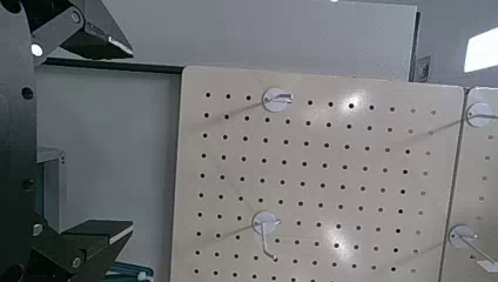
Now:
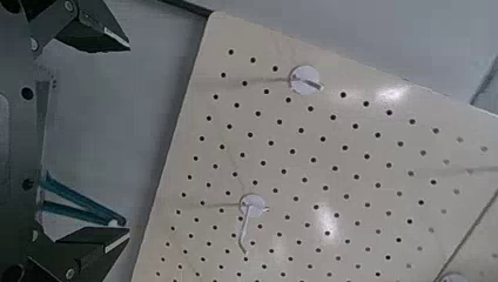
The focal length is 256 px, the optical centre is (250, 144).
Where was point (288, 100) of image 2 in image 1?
[267, 120]
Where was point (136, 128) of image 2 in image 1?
[138, 186]
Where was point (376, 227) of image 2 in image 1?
[377, 206]
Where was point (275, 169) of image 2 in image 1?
[274, 182]
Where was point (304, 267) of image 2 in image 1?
[330, 266]
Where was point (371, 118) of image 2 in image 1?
[339, 114]
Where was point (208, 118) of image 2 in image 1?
[203, 155]
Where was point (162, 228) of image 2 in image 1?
[186, 275]
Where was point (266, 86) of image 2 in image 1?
[245, 114]
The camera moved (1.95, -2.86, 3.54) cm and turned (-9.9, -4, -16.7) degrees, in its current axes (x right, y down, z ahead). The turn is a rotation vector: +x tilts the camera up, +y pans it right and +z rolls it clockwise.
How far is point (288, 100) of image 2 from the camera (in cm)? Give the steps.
Match in image 1: (267, 120)
Lens distortion: small
With the camera's turn undone = (267, 120) rotated by (9.9, 4, 16.7) degrees = (299, 83)
Disparity in y = 83 − 100 = -17 px
Pixels from centre = 83 − 144 = -61 px
Depth = (focal length × move down − pixels from centre × move ahead) ÷ disparity = (256 × (-2.86) − (-61) × 3.54) ÷ (-17) = (-732.16 − (-215.94)) ÷ (-17) = -516.22 ÷ (-17) = 30.4 cm
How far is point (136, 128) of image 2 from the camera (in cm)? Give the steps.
Match in image 1: (138, 186)
Lens distortion: small
With the camera's turn undone = (138, 186) rotated by (9.9, 4, 16.7) degrees = (158, 111)
Disparity in x = 158 − 136 = 22 px
Pixels from centre = 158 − 250 = -92 px
Depth = (focal length × move right − pixels from centre × move ahead) ÷ disparity = (256 × 1.95 − (-92) × 3.54) ÷ 22 = (499.2 − (-325.68)) ÷ 22 = 824.88 ÷ 22 = 37.5 cm
